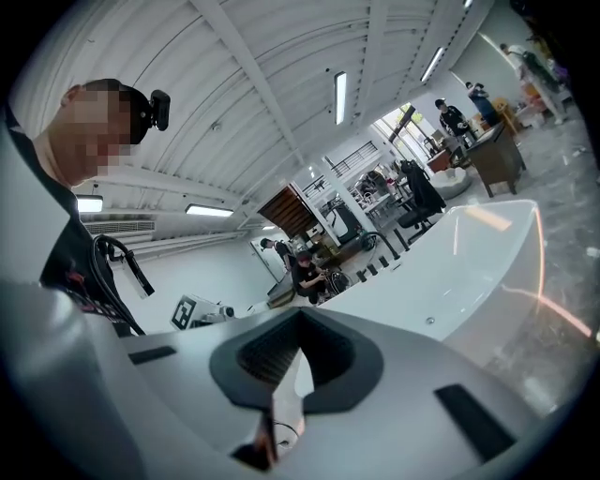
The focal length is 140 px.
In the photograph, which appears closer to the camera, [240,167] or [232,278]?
[240,167]

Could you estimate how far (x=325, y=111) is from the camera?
2207 millimetres

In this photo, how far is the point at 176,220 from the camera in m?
2.257

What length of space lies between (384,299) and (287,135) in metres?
2.713

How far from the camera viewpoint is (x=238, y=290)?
133.51 inches

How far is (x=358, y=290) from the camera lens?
926mm

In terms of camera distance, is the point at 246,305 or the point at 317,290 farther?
the point at 246,305

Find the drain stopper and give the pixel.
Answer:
(431, 322)

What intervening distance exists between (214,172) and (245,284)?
115.58 inches

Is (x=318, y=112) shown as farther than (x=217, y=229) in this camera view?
No

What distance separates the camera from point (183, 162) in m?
1.443

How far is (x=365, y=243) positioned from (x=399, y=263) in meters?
2.287

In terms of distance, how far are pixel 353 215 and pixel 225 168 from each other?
3263 millimetres

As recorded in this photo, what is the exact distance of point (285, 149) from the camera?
2691 millimetres

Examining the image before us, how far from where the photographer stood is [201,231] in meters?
3.149

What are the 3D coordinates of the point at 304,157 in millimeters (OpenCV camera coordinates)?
(117, -2106, 3408)

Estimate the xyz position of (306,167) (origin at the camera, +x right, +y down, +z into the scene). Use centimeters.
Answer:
(16.6, -185.4, 345.5)

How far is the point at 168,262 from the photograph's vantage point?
219.7 centimetres
